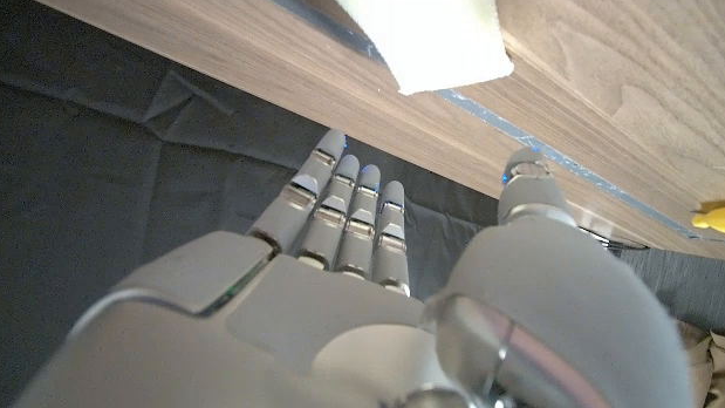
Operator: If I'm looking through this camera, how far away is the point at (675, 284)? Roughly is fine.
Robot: 49 inches
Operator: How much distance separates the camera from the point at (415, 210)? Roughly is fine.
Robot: 21 inches
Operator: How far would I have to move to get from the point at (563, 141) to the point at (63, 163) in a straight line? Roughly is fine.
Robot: 24 inches
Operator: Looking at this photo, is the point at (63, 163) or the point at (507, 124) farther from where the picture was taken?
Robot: the point at (63, 163)
